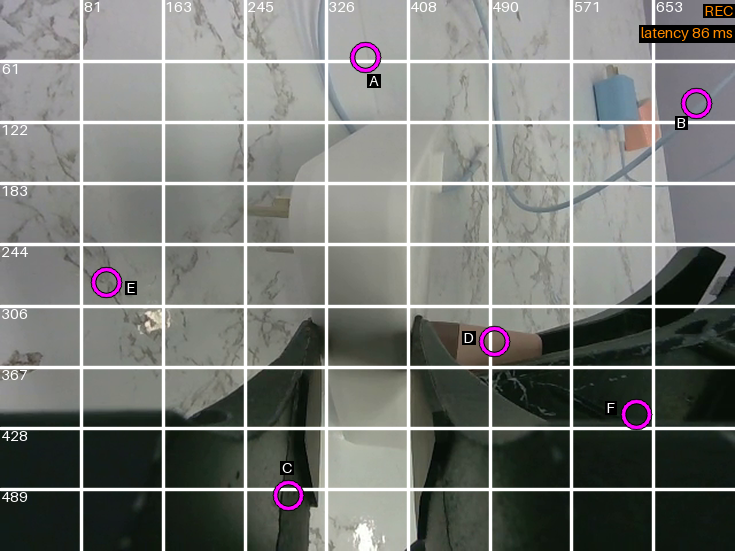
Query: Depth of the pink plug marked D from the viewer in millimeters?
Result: 169 mm
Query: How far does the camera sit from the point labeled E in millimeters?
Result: 147 mm
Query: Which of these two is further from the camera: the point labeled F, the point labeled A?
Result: the point labeled A
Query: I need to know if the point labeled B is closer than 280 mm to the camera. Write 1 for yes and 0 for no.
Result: 0
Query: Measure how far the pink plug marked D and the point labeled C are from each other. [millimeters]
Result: 103 mm
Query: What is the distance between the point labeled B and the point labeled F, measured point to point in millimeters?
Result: 628 mm
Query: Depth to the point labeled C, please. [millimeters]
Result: 89 mm
